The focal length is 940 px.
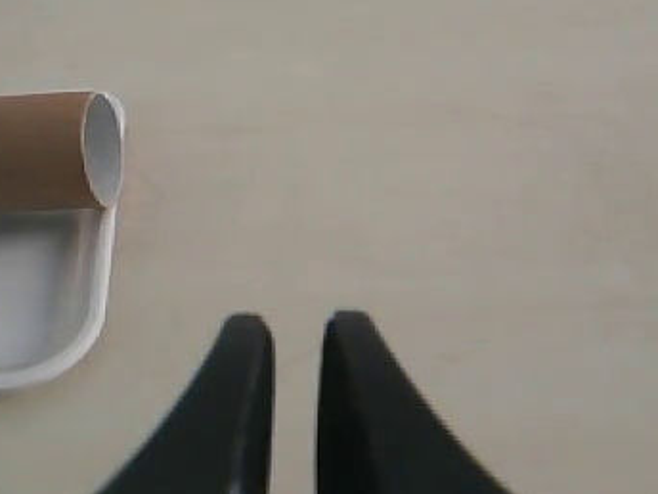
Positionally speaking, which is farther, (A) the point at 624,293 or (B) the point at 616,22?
(B) the point at 616,22

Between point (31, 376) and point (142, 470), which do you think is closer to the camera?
point (142, 470)

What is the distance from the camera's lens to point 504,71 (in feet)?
1.534

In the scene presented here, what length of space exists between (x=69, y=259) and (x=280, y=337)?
0.327 feet

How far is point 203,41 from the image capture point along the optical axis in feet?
1.683

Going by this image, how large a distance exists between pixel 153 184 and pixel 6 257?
6.9 centimetres

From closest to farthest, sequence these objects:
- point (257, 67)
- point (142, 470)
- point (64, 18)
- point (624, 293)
1. point (142, 470)
2. point (624, 293)
3. point (257, 67)
4. point (64, 18)

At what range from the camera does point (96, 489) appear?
30.3 centimetres

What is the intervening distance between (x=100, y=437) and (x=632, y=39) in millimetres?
330

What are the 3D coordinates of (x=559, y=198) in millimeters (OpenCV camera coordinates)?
(95, -20, 391)

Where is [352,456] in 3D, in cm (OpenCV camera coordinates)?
(0.2, 1.9, 9.1)

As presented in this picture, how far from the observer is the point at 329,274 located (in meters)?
0.367

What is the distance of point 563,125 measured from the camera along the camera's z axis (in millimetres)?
430

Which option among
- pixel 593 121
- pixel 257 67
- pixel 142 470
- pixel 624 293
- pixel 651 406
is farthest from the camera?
pixel 257 67

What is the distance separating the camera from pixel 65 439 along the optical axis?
31.8 cm

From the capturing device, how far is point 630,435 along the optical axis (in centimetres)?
30.5

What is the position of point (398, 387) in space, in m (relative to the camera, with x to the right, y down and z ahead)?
(0.007, 0.014, 0.100)

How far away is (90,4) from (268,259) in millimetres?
267

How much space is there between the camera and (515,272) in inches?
14.21

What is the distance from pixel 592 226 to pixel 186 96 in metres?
0.211

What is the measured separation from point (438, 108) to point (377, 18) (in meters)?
0.098

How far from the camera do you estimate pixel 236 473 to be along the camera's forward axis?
0.272 feet

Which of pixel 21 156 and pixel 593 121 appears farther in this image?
pixel 593 121
